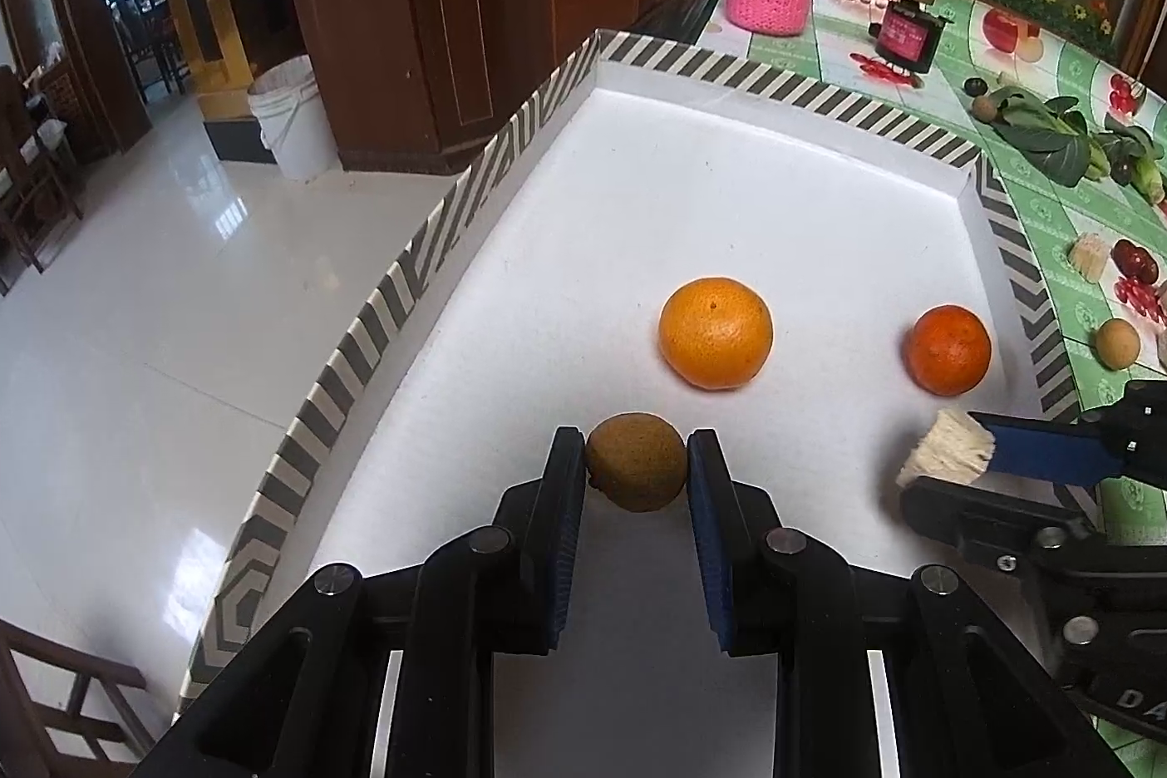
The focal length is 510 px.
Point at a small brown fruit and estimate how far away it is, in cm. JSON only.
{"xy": [637, 450], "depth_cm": 11.4}
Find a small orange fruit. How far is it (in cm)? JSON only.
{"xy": [715, 331], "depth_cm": 13.9}
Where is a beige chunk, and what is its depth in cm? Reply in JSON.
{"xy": [955, 450], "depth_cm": 11.5}
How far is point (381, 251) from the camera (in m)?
1.24
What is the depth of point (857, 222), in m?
0.22
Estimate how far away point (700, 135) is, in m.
0.24
